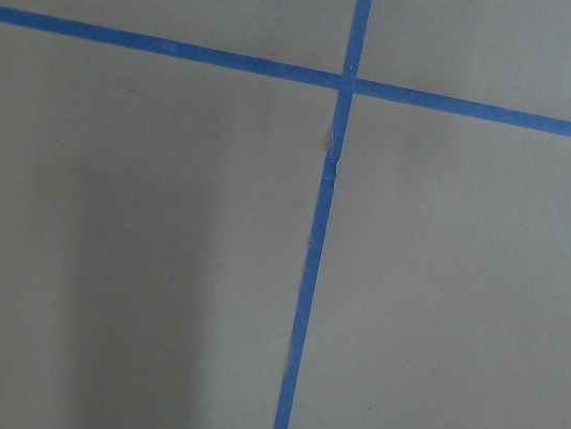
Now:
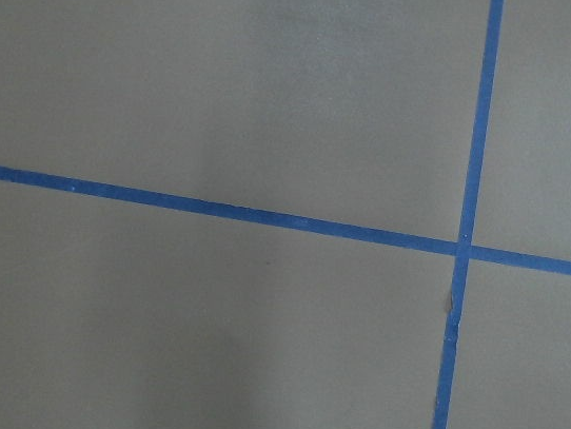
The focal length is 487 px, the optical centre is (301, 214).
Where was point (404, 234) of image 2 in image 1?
[283, 64]
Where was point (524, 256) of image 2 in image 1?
[412, 92]
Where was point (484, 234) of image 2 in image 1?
[370, 68]
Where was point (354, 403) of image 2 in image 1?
[224, 240]
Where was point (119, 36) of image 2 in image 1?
out of view
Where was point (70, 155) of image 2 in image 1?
out of view
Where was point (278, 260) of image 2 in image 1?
[144, 88]
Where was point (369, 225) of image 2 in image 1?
[245, 52]
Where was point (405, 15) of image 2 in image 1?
out of view
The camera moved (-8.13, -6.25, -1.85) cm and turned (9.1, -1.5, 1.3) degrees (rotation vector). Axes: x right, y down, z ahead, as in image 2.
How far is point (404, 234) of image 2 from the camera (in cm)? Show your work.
Match in image 1: (283, 64)
Lens distortion: small
Without the rotation = (283, 64) rotated by (-9.1, 1.5, -1.3) degrees = (294, 146)
Parallax in x = 294 - 404 = -110 px
Pixels from centre = 294 - 301 = -7 px
Depth = (focal length · move right - pixels from centre · move ahead) / parallax = (487 · (-8.13) - (-7) · (-1.85)) / (-110) = (-3959.31 - 12.95) / (-110) = -3972.26 / (-110) = 36.1 cm
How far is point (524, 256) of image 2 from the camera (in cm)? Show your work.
Match in image 1: (412, 92)
Lens distortion: small
Without the rotation = (412, 92) rotated by (-9.1, 1.5, -1.3) degrees = (420, 169)
Parallax in x = 420 - 524 = -104 px
Pixels from centre = 420 - 301 = 119 px
Depth = (focal length · move right - pixels from centre · move ahead) / parallax = (487 · (-8.13) - 119 · (-1.85)) / (-104) = (-3959.31 - (-220.15)) / (-104) = -3739.16 / (-104) = 36.0 cm
